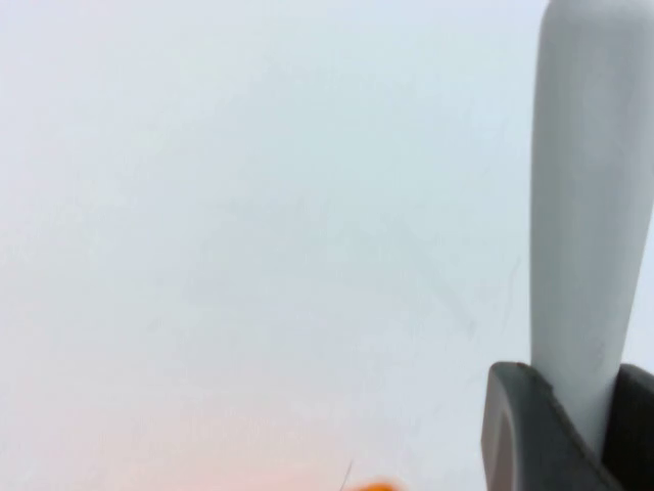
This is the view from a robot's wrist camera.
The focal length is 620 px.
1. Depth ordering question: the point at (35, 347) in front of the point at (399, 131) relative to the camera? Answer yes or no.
yes
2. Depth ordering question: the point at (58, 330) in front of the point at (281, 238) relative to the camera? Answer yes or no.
yes
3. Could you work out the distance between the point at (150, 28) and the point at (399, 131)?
Close to 0.173 m.
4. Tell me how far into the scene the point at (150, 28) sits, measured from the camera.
Depth: 0.368 m.
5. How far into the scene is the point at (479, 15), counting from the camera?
The point at (479, 15) sits about 0.420 m away.
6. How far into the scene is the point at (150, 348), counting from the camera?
0.392 m from the camera.
